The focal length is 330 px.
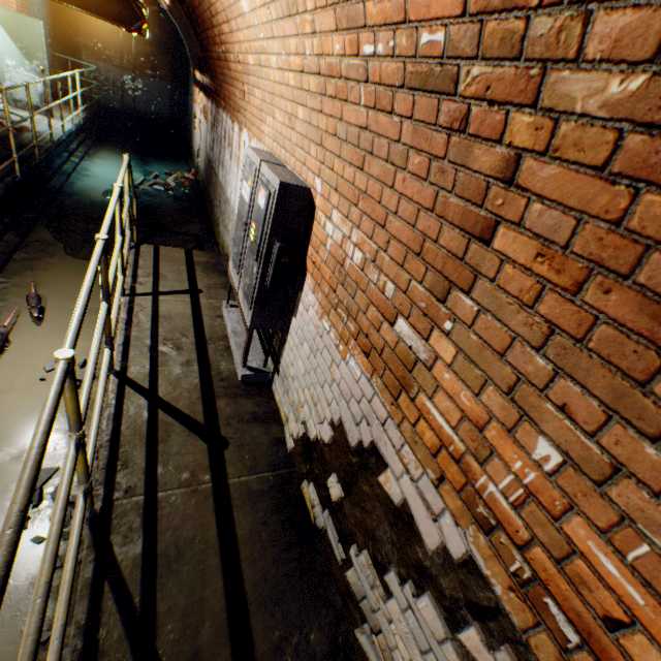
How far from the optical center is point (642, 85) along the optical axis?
62 cm

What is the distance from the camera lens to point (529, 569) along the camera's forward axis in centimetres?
102

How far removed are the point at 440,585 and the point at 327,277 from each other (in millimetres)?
1726

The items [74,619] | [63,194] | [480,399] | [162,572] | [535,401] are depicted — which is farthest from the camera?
[63,194]

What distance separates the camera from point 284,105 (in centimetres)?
274

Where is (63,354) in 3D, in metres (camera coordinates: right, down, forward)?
(-1.13, 0.10, 1.40)

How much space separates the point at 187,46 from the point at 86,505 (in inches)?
536

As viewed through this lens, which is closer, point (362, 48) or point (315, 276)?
point (362, 48)

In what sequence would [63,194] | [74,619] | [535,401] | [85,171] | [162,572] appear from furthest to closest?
[85,171] > [63,194] > [162,572] > [74,619] > [535,401]

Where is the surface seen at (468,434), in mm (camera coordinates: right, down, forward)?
(506, 381, 1214)

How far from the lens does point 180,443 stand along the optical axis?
2.58 m

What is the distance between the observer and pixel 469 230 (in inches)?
44.4

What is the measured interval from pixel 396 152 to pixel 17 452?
409 cm

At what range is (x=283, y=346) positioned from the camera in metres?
3.08

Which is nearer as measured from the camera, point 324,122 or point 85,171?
point 324,122

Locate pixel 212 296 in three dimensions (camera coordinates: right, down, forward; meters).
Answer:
(-1.57, -0.45, 4.39)

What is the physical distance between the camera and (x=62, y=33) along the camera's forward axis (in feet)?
41.5

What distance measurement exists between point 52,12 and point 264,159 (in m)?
16.5

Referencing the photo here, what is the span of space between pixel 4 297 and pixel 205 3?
4.85 metres

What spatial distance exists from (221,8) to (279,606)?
5591mm

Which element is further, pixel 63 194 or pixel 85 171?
pixel 85 171

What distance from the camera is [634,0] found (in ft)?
1.95

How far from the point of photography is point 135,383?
2908mm
